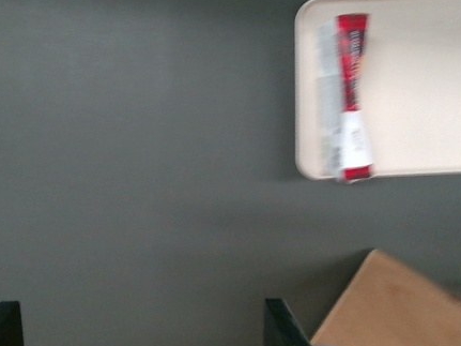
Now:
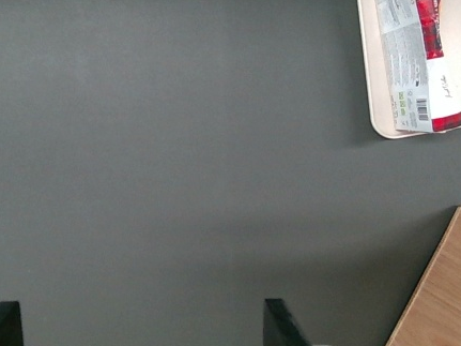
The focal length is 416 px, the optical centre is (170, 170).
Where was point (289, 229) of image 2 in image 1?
[209, 252]
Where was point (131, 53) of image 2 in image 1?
[74, 65]
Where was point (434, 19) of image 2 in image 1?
[352, 75]
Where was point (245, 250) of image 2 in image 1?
[165, 266]
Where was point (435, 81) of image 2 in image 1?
[349, 133]
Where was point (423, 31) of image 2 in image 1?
[342, 84]
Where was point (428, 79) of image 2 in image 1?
[343, 130]
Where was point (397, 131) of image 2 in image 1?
[319, 172]
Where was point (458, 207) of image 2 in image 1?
[371, 250]
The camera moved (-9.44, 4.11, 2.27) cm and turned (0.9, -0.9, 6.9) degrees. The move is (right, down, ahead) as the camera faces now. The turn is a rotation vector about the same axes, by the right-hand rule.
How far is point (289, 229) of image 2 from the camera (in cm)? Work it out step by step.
Match in image 1: (209, 252)
Lens distortion: small
Without the rotation = (209, 252) rotated by (-0.9, 0.9, -6.9) degrees = (226, 253)
Parallax in x = 226 - 289 = -63 px
Pixels from centre = 226 - 170 = 56 px
Depth = (focal length * move right - pixels from centre * move ahead) / parallax = (416 * (-9.44) - 56 * 2.27) / (-63) = (-3927.04 - 127.12) / (-63) = -4054.16 / (-63) = 64.4 cm
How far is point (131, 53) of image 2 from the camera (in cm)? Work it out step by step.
Match in image 1: (74, 65)
Lens distortion: small
Without the rotation = (74, 65) rotated by (-0.9, 0.9, -6.9) degrees = (70, 84)
Parallax in x = 70 - 131 = -61 px
Pixels from centre = 70 - 170 = -100 px
Depth = (focal length * move right - pixels from centre * move ahead) / parallax = (416 * (-9.44) - (-100) * 2.27) / (-61) = (-3927.04 - (-227)) / (-61) = -3700.04 / (-61) = 60.7 cm
